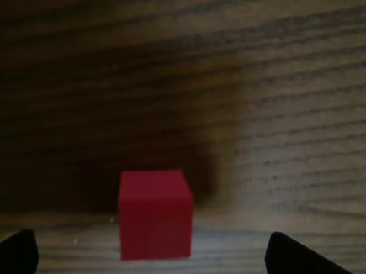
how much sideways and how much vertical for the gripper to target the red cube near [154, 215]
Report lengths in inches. 0.1in to the right, 0.5in up
